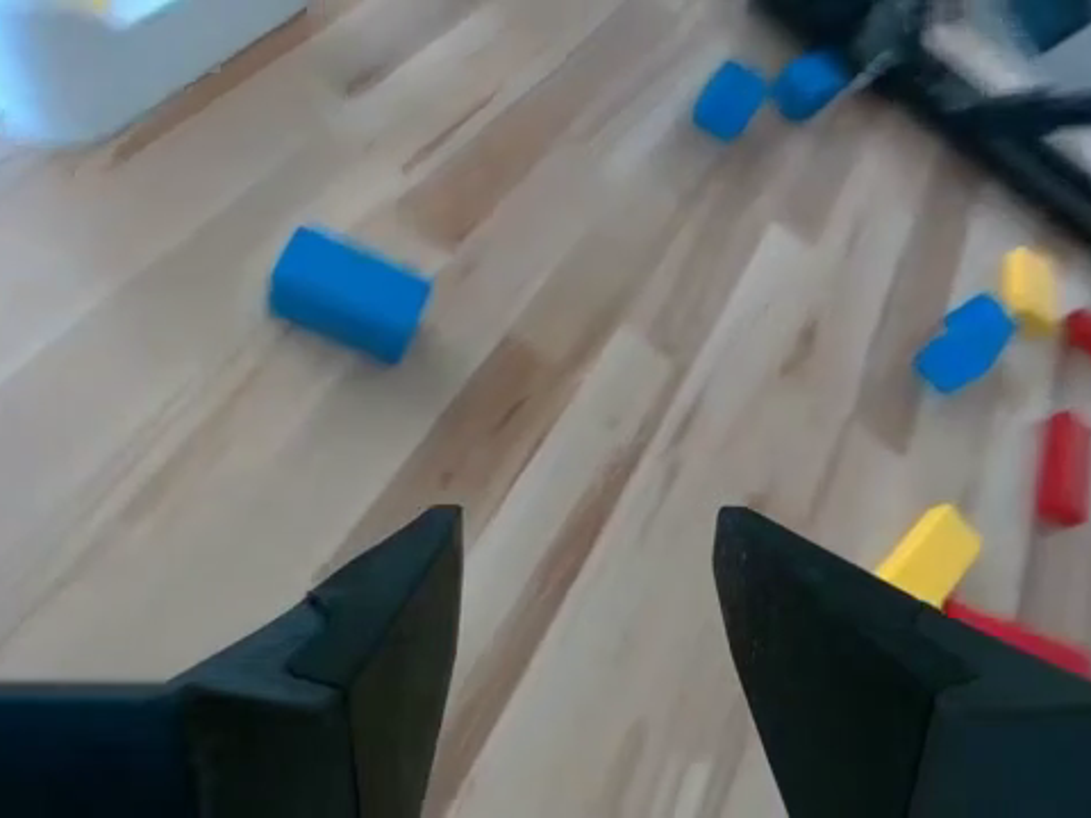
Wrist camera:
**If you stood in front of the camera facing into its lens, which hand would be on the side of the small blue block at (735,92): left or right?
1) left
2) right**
1

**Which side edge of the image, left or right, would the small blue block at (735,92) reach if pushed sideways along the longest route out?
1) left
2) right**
1

